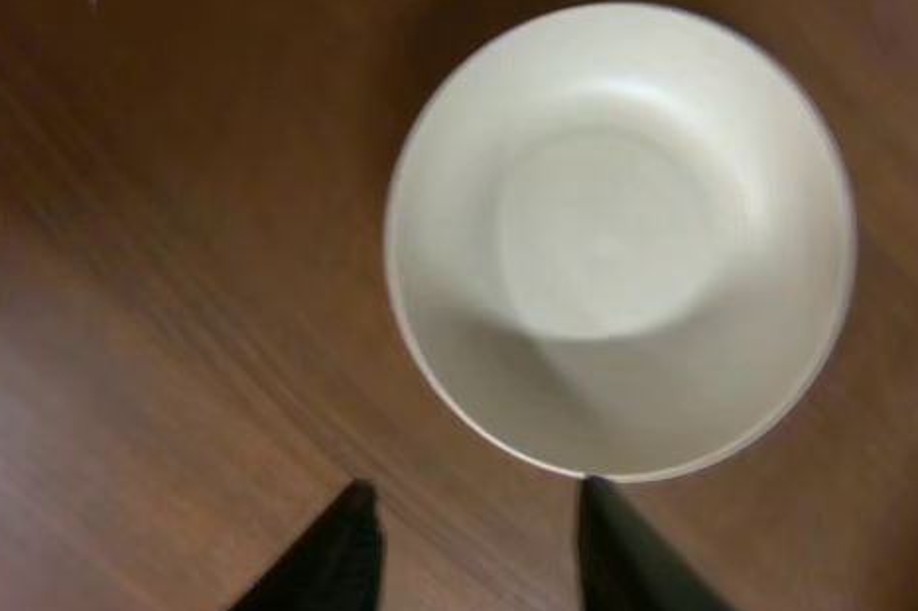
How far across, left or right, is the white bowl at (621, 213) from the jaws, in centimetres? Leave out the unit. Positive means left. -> -6.8
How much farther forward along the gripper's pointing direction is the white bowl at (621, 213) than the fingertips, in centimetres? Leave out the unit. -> 23.2
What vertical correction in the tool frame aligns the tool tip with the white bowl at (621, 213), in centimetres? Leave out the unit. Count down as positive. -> 3.6
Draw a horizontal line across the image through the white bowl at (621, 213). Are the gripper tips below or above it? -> below
